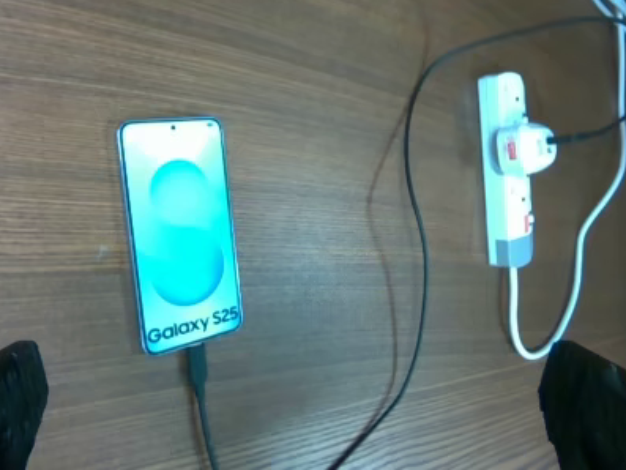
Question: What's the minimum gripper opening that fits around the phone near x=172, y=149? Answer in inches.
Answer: About 2.8 inches.

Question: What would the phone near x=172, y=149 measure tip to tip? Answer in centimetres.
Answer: About 14.5 centimetres.

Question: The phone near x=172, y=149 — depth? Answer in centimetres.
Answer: About 32.8 centimetres.

